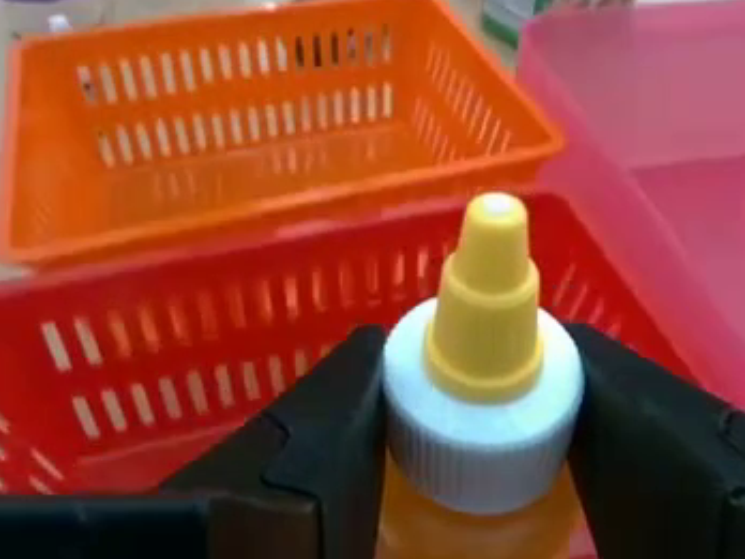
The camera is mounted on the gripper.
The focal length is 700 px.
The yellow cap at (480, 335) width?
1.2 centimeters.
Please estimate the real-world length of the yellow cap at (480, 335), taking its longest visible dimension.
2.5 centimeters.
Estimate depth: the red basket at (95, 367).
16.8 centimeters.
